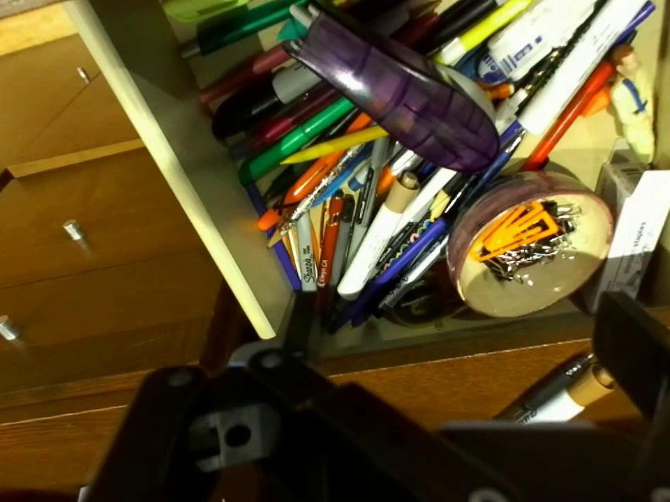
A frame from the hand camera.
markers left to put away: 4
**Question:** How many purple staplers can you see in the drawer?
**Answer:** There is one purple stapler.

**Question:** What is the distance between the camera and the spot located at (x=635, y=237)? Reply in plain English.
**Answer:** The distance from the camera to the spot located at (x=635, y=237) is 322 mm.

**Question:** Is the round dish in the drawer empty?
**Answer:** No, it has clips in it.

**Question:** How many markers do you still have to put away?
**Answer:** 4 markers

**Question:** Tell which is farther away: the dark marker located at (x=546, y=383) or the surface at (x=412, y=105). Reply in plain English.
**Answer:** In terms of distance to the camera, between the dark marker located at (x=546, y=383) and the surface at (x=412, y=105) the larger belongs to the dark marker located at (x=546, y=383).

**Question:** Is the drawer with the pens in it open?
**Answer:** Yes, it is.

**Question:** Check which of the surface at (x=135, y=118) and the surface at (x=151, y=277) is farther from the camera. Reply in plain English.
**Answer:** Between the surface at (x=135, y=118) and the surface at (x=151, y=277), the one lying at greater depth is the surface at (x=151, y=277).

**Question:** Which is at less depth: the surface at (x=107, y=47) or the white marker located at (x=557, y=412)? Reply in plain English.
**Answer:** Between the surface at (x=107, y=47) and the white marker located at (x=557, y=412), the one more in the foreground is the surface at (x=107, y=47).

